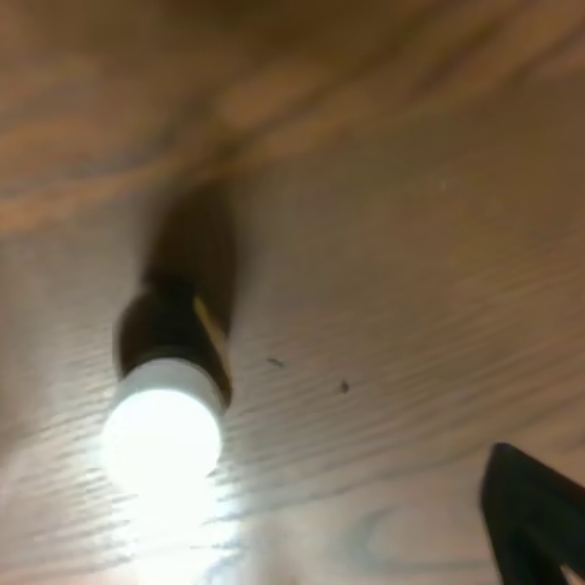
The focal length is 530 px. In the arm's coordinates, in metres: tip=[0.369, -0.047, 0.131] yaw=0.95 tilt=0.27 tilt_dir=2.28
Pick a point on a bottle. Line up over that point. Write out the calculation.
Bottle: at (164, 408)
Going straight down, the gripper lands at: (227, 405)
Offset right in the image ≈ -0.015 m
Offset up in the image ≈ 0.000 m
Image right, in the arm's axes = (cos(yaw), sin(yaw)) = (cos(0.95), sin(0.95)) = (0.582, 0.813)
Image up, in the arm's axes = (-sin(yaw), cos(yaw)) = (-0.813, 0.582)
Move = offset right * image right + offset up * image up = -0.015 * (0.582, 0.813) + 0.000 * (-0.813, 0.582) = (-0.009, -0.012) m
Goal = tip + move = (0.369, -0.047) + (-0.009, -0.012) = (0.360, -0.059) m
Distance to move = sqrt((-0.009)^2 + (-0.012)^2) = 0.015 m
Lined up to begin with (within 0.02 m)? 0.015 < 0.02, so yes
